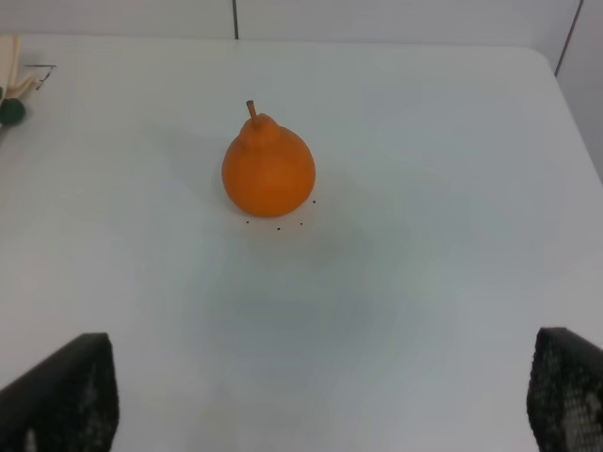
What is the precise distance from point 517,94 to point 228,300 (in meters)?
0.396

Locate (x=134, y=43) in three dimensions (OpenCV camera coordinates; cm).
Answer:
(-20.6, -22.3, 70.3)

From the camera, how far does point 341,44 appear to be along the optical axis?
0.699 meters

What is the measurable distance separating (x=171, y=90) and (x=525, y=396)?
0.467m

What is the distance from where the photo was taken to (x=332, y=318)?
42.7cm

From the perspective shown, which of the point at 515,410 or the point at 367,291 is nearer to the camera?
the point at 515,410

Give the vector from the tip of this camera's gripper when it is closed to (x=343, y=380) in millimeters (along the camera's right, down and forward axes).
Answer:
(25, 75, 271)

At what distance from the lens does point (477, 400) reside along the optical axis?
38.2 cm

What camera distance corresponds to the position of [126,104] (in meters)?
0.619

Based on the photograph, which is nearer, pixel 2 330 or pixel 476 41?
pixel 2 330

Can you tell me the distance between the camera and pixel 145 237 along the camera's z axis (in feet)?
1.594

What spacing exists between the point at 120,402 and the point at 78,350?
288mm

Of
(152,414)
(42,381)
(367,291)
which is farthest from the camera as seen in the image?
(367,291)

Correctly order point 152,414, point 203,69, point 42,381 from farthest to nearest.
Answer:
point 203,69 → point 152,414 → point 42,381

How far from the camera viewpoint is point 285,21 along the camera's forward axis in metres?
0.690

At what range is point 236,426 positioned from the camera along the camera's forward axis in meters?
0.368

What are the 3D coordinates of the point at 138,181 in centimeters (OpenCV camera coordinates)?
(-15.3, -4.2, 53.7)

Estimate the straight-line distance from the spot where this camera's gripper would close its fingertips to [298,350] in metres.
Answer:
0.293

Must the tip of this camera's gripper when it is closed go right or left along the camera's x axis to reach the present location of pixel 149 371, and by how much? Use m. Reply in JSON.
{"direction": "left", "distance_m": 0.108}

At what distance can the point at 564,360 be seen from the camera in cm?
11.6

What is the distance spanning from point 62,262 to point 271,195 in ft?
0.581

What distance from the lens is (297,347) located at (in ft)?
1.341

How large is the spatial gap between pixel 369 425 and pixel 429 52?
1.548 ft

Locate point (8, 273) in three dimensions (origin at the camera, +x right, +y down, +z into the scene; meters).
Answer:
(-0.234, 0.037, 0.458)

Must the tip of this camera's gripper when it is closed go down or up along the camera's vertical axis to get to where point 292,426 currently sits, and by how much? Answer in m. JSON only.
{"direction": "down", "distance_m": 0.097}

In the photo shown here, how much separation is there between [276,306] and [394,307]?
0.089m

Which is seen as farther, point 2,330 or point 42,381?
point 2,330
